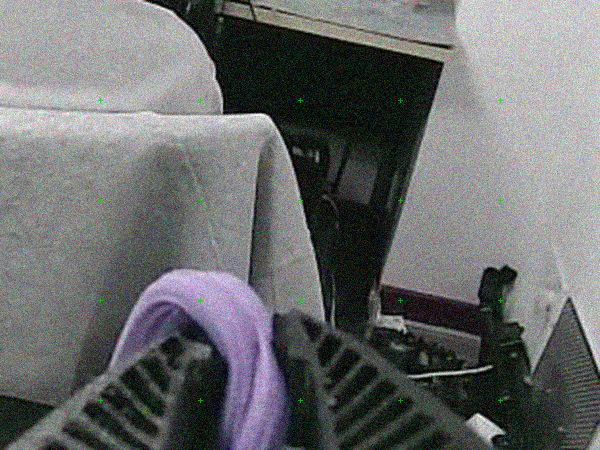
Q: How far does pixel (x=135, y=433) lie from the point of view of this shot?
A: About 11cm from the camera.
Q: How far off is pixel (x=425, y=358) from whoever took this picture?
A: Depth: 214cm.
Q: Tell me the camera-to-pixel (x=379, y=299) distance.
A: 233cm from the camera.
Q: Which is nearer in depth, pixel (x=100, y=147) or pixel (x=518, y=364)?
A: Pixel (x=100, y=147) is the nearer one.
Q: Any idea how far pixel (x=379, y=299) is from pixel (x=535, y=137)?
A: ~59cm
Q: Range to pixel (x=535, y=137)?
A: I'd say 222cm.
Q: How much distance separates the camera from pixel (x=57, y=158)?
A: Close to 57cm.
